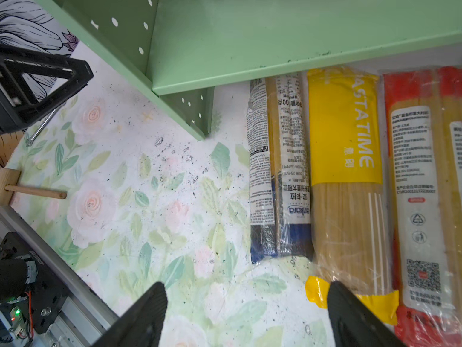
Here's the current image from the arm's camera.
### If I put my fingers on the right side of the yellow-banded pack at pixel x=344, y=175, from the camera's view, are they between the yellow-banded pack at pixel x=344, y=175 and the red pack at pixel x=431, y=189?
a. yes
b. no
a.

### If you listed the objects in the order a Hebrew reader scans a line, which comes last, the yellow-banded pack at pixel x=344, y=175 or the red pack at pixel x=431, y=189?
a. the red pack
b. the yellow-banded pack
b.

